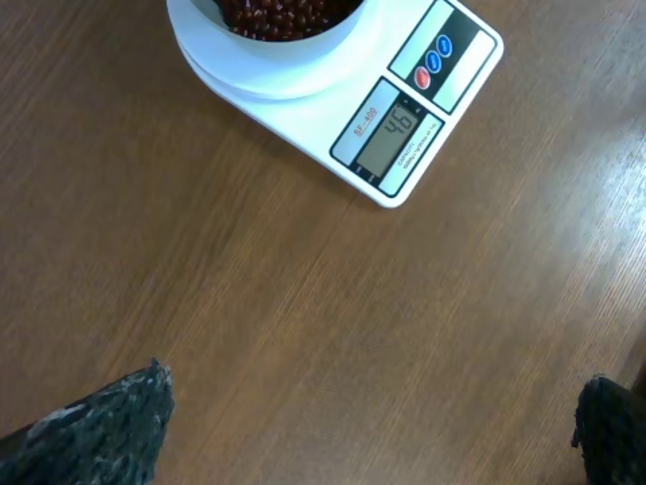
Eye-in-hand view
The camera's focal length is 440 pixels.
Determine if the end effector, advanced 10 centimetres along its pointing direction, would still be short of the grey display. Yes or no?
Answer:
Yes.
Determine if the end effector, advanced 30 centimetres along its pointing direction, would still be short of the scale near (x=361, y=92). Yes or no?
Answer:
No.
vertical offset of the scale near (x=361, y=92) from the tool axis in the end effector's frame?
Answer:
Up by 3.2 centimetres.
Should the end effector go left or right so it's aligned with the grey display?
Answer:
Right.
